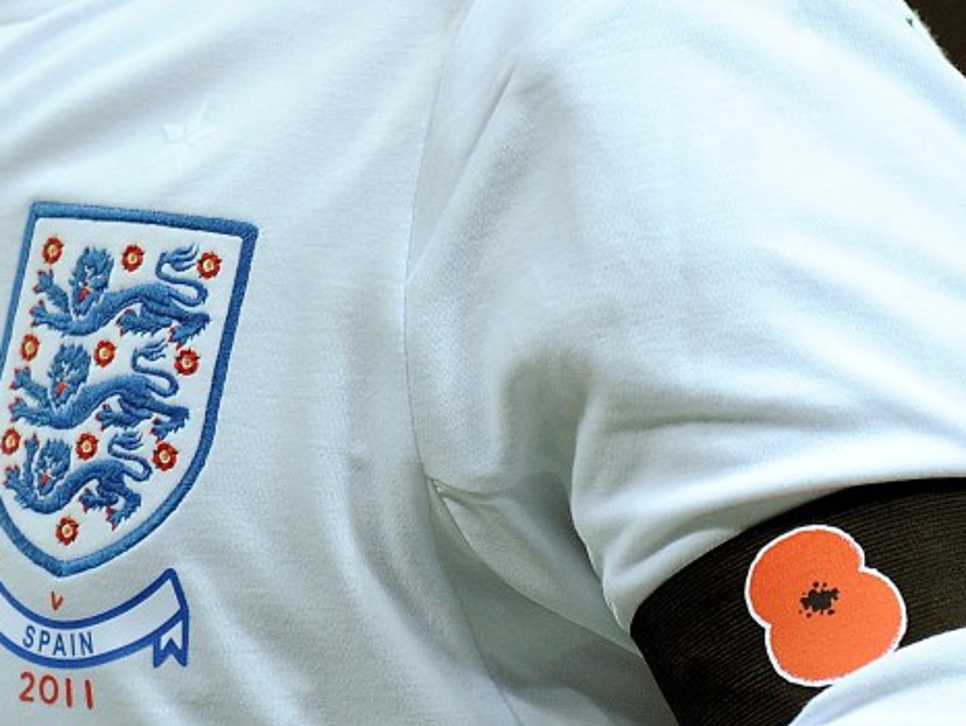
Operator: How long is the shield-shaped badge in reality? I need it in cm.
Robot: 9.1 centimeters
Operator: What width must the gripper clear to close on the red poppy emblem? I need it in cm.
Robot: 3.4 centimeters
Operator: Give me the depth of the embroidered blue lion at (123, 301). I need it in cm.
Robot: 90.7 centimeters
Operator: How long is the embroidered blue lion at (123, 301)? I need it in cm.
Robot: 4.4 centimeters
